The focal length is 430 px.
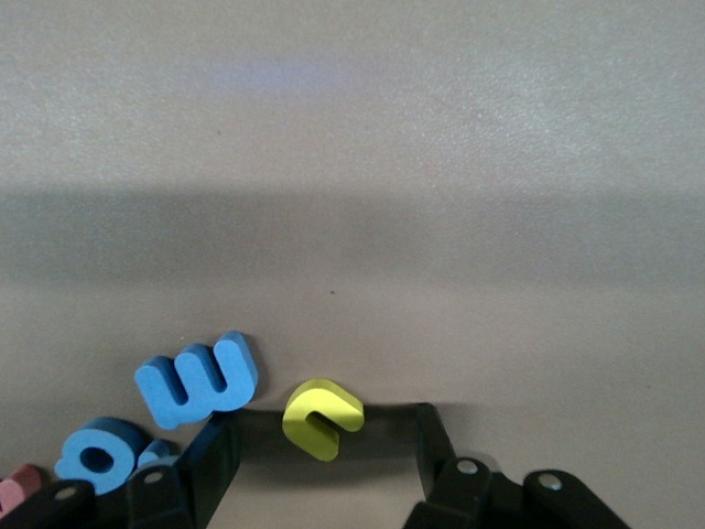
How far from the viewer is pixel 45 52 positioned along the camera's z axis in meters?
0.124

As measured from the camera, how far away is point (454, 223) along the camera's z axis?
0.138 meters

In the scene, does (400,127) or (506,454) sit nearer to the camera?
(400,127)

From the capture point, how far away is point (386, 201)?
0.136 meters

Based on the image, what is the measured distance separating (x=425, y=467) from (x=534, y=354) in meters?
0.054

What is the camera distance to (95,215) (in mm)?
134

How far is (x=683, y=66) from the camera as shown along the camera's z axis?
0.130 m

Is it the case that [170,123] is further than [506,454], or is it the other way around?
[506,454]

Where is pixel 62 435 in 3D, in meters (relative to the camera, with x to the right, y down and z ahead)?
(-0.104, 0.060, 0.149)

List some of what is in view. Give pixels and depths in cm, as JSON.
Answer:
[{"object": "blue round letter", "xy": [105, 452], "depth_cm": 15.0}, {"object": "yellow letter", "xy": [322, 417], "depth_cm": 15.0}]

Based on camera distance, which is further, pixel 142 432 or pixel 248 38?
pixel 142 432

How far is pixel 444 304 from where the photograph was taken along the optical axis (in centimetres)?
14.3

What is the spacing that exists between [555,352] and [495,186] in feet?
0.204

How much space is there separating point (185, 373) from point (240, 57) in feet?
0.327

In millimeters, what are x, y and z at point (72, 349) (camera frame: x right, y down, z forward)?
(-96, 28, 143)

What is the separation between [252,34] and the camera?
0.125 m

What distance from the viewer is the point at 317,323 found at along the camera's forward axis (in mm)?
144

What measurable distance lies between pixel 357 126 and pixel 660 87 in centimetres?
9.5
